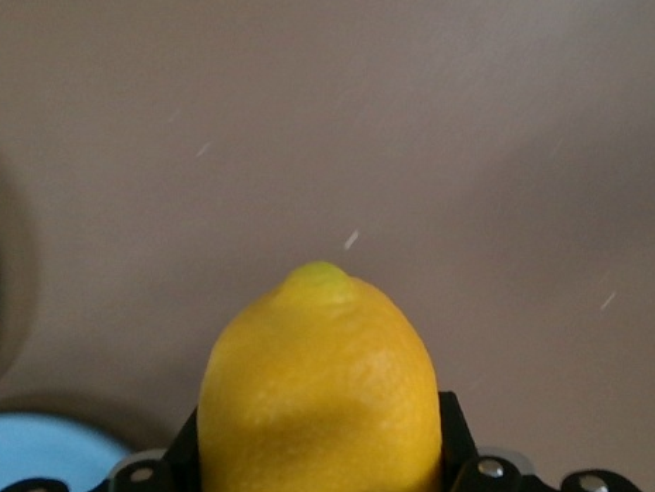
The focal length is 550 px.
1. What's the distance from my viewpoint to the lemon near (319, 417)?
4.3 inches.
2. please estimate depth for the spot at (448, 293)
12.9 inches.
